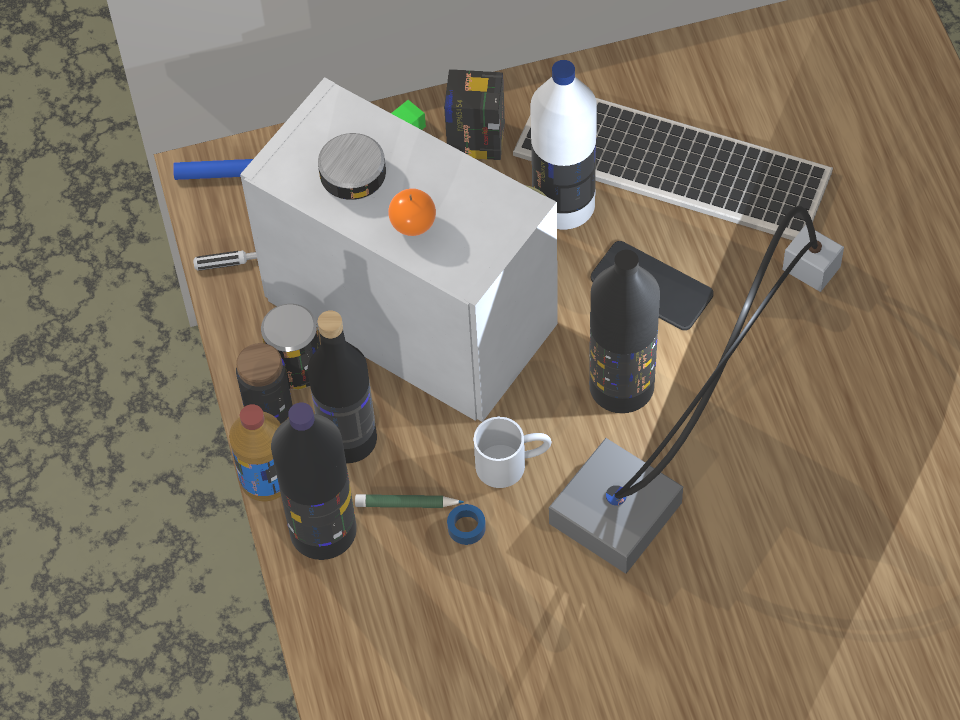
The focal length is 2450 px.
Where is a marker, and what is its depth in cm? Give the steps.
Position in the image: (405, 501)
Opposite edges: (355, 500), (463, 501)
Size in the image = sqrt((463 - 355)^2 + (501 - 500)^2) = 108 px
True size ≈ 14.1 cm
Distance from the camera = focal length * true size / size in the image = 2450 * 14.1 / 108 = 319.9 cm
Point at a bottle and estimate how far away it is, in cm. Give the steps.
Position in the image: (343, 388)
Opposite edges: (311, 391), (369, 382)
Size in the image = sqrt((369 - 311)^2 + (391 - 382)^2) = 59 px
True size ≈ 7.5 cm
Distance from the camera = focal length * true size / size in the image = 2450 * 7.5 / 59 = 311.4 cm
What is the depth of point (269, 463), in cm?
314.7
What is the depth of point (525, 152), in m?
3.485
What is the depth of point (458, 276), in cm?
304.9
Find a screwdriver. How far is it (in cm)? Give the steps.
Position in the image: (222, 260)
Opposite edges: (194, 264), (256, 255)
Size in the image = sqrt((256 - 194)^2 + (264 - 255)^2) = 63 px
True size ≈ 8.6 cm
Distance from the camera = focal length * true size / size in the image = 2450 * 8.6 / 63 = 334.4 cm
